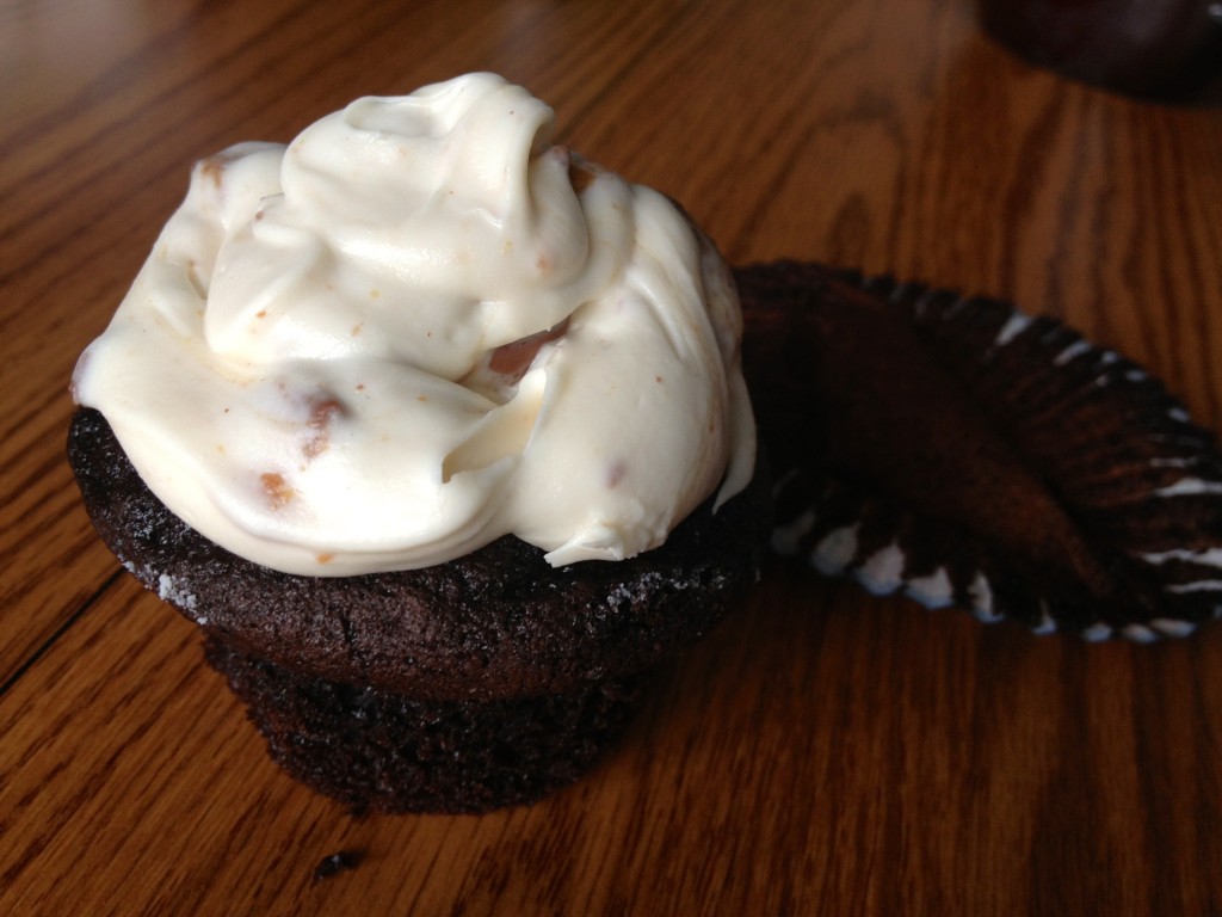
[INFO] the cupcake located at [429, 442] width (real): 3 inches
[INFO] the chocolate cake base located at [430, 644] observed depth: 7 inches
